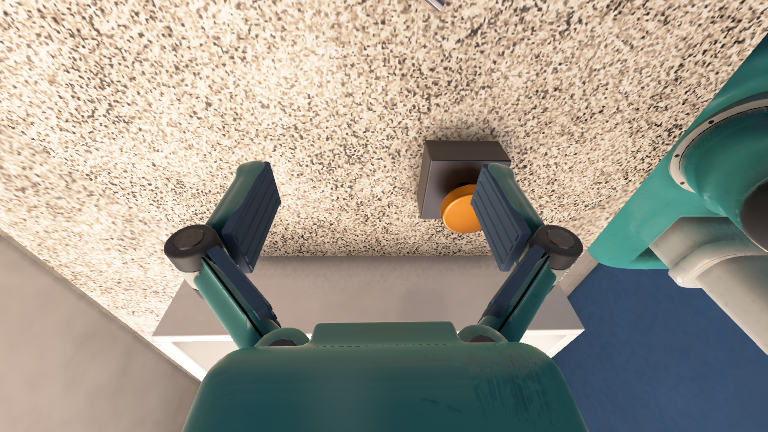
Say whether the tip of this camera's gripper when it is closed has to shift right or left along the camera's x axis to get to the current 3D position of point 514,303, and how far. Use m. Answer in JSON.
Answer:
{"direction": "right", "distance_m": 0.039}

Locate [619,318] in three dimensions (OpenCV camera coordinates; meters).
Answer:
(1.626, 0.708, 1.922)

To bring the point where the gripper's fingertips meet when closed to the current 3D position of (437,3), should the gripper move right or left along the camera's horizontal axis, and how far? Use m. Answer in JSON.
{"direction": "right", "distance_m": 0.043}

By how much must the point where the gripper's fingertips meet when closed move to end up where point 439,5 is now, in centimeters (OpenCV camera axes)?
(4.5, -14.2, 7.4)

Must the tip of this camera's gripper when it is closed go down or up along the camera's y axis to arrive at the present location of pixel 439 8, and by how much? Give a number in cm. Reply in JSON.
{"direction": "up", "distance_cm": 14.1}

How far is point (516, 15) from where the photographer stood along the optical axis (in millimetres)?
222

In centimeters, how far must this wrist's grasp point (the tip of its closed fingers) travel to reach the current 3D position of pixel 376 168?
18.6

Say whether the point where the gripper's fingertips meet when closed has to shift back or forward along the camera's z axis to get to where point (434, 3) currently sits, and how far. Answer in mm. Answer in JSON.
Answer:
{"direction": "forward", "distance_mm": 73}

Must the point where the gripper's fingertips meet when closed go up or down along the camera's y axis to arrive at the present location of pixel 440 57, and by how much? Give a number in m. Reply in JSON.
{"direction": "up", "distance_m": 0.121}

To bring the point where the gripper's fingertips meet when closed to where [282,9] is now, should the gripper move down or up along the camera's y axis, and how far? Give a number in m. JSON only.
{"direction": "up", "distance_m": 0.143}

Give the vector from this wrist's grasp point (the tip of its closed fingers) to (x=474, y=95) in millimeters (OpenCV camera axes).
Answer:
(89, -98, 129)

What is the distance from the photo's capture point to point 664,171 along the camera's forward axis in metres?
0.457

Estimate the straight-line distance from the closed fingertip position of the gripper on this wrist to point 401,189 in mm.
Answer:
206

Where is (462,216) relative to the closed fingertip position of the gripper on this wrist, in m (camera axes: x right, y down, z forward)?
(0.079, 0.017, 0.134)

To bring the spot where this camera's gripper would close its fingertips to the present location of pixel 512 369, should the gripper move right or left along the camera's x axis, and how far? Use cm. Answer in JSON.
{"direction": "right", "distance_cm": 2.7}

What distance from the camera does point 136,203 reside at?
1.120 ft

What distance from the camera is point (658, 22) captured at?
0.749 feet
